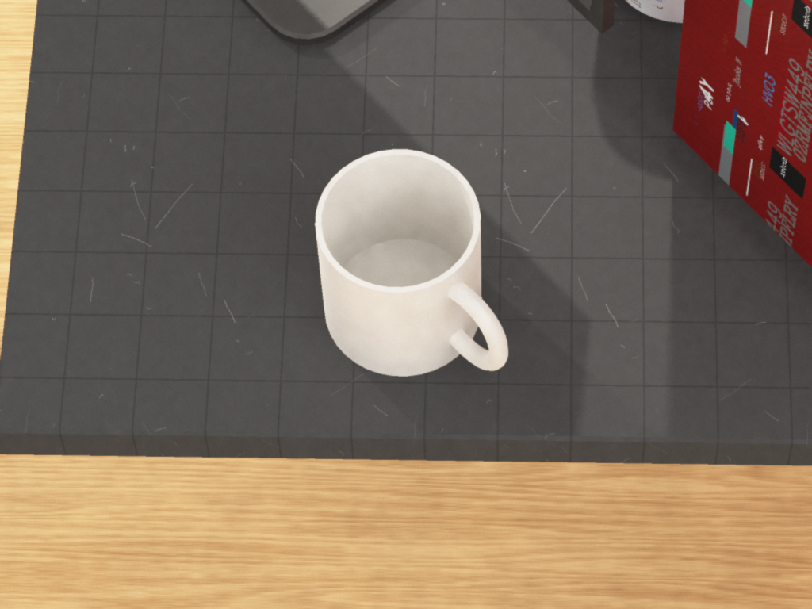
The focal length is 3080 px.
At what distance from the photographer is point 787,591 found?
223.3cm

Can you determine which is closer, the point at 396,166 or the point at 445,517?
the point at 396,166

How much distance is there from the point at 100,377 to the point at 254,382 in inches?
3.22

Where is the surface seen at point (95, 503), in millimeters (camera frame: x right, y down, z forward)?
(-230, 148, 2281)

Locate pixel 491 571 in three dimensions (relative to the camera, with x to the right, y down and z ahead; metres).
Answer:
(0.062, 0.194, 2.247)

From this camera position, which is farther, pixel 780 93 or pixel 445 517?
pixel 445 517

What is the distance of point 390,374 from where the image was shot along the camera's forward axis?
162.1cm

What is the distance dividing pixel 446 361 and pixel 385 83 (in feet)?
0.59

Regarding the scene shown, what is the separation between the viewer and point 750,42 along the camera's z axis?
1.54 meters

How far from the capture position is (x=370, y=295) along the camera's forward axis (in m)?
1.55

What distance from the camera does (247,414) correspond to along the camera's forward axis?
1.61 metres

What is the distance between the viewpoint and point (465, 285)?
1.56 meters

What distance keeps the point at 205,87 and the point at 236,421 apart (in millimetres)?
208

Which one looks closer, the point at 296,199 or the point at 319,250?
the point at 319,250

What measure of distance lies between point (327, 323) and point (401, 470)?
663 millimetres

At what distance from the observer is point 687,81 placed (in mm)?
1634

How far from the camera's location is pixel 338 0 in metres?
1.72

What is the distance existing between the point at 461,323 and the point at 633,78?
0.20 m

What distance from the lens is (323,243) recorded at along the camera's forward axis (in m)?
1.56

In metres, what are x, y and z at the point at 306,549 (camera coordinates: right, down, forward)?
(-0.073, 0.180, 2.259)

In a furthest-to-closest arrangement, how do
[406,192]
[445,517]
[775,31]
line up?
1. [445,517]
2. [406,192]
3. [775,31]

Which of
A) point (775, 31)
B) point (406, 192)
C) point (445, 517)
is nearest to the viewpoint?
point (775, 31)
